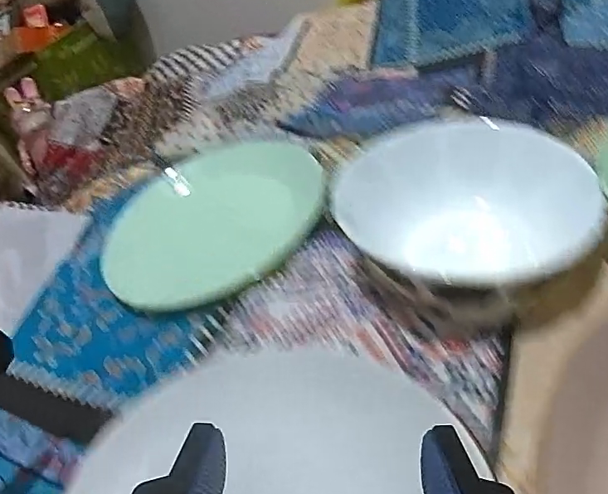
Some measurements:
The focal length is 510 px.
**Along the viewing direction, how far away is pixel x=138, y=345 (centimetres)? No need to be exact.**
32

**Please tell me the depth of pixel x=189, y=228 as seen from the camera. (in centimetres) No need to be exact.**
41

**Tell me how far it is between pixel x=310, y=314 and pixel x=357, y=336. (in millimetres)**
32

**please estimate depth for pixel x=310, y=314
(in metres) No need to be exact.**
0.27

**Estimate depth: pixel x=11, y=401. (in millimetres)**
310

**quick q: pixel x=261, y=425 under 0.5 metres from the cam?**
yes

